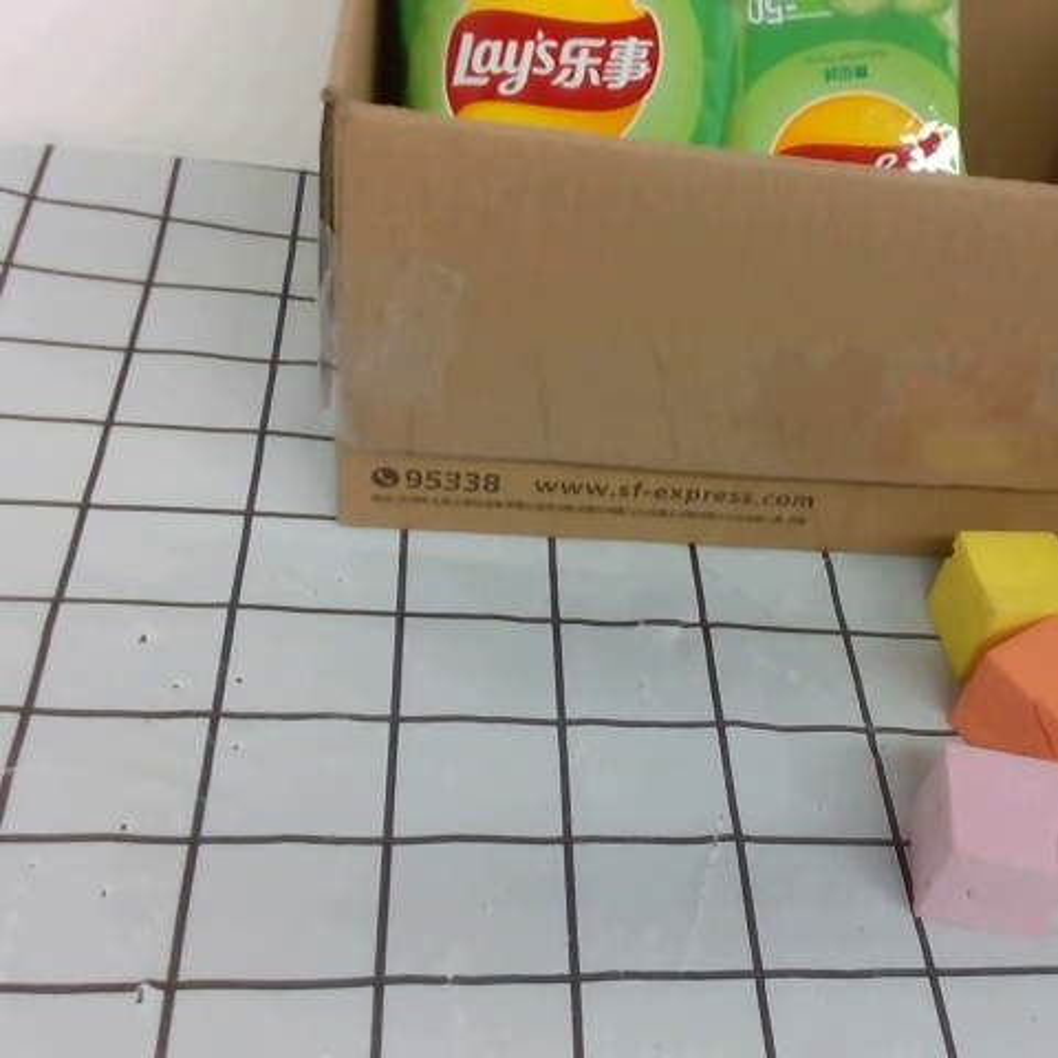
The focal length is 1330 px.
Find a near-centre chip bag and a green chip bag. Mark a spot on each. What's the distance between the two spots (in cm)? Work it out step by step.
Near-centre chip bag: at (605, 67), depth ≈ 41.3 cm
Green chip bag: at (845, 78), depth ≈ 42.3 cm
Offset across the image ≈ 7.5 cm
Depth offset = 42.3 - 41.3 = 1.0 cm
Distance = √(offset across the image² + depth offset²) = √(7.5² + 1.0²) = 7.6 cm
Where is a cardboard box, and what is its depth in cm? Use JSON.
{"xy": [589, 336], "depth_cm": 39.5}
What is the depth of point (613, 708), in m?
0.418
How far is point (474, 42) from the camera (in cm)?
41.1
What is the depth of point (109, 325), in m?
0.504
